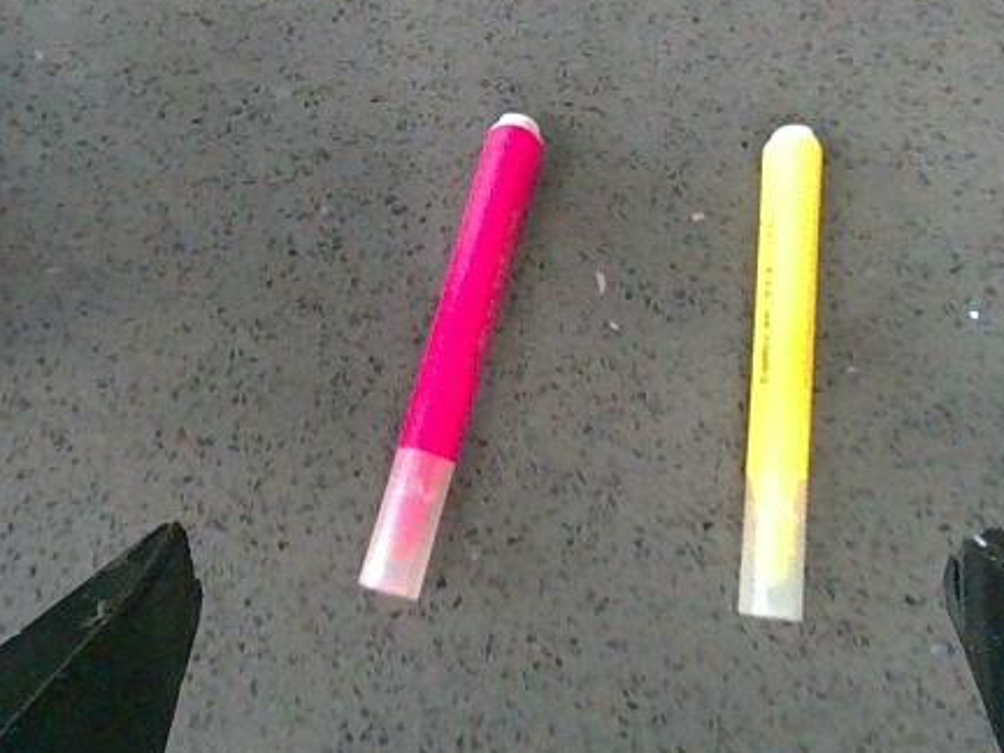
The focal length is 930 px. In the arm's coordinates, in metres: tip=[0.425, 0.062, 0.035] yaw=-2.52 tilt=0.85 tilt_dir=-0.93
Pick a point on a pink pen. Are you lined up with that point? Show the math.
Pink pen: pixel (510, 163)
Where the gripper would land, going straight down: (520, 614)
Gap right in the image ≈ -0.004 m
Gap up in the image ≈ 0.116 m
Image right, in the arm's axes = (cos(yaw), sin(yaw)) = (cos(-2.52), sin(-2.52)) = (-0.813, -0.582)
Image up, in the arm's axes = (-sin(yaw), cos(yaw)) = (0.582, -0.813)
Move = gap right × image right + gap up × image up = -0.004 × (-0.813, -0.582) + 0.116 × (0.582, -0.813) = (0.071, -0.092) m
Goal = tip + move = (0.425, 0.062) + (0.071, -0.092) = (0.496, -0.030) m
Distance to move = √(0.071² + (-0.092)²) = 0.116 m
Lined up (within 0.02 m)? 0.116 ≥ 0.02, so no
